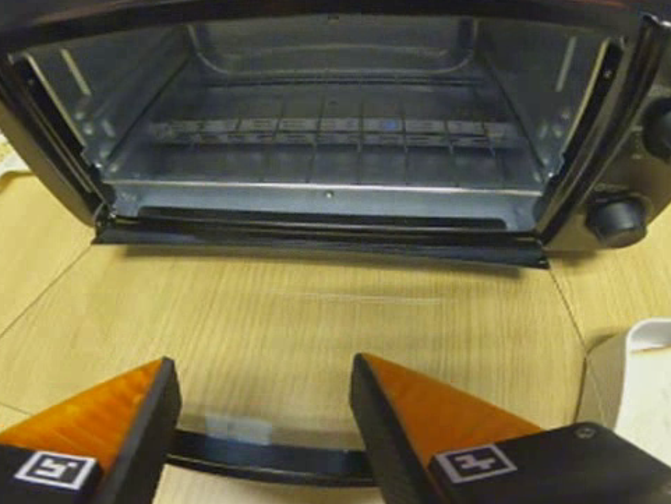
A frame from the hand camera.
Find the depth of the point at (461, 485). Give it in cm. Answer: 7.2 cm
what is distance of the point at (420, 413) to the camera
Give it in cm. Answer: 10.9 cm
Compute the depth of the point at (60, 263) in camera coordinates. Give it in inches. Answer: 12.1 in
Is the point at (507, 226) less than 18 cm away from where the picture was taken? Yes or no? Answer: no
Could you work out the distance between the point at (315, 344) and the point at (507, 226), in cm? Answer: 13.2 cm
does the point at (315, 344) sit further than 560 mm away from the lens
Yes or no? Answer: no
